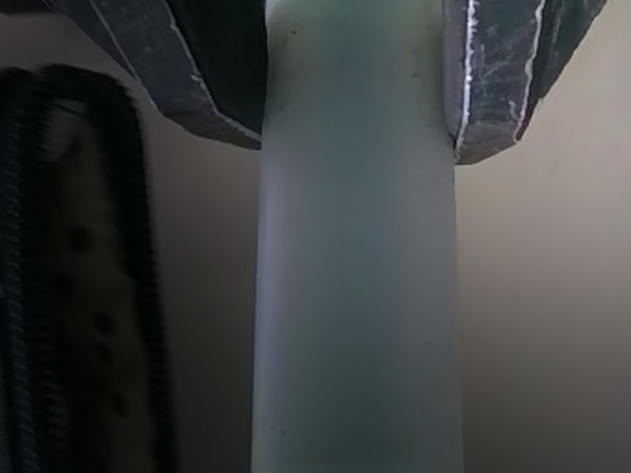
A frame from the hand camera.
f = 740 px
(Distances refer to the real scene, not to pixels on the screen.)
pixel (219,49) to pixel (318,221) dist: 2.1 centimetres
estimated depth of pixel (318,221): 8.3 centimetres
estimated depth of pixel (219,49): 7.6 centimetres
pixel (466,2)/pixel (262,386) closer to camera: Pixel (466,2)
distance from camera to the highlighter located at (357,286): 8.2 centimetres
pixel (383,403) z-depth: 8.0 centimetres
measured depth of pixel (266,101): 9.0 centimetres
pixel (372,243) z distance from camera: 8.2 centimetres
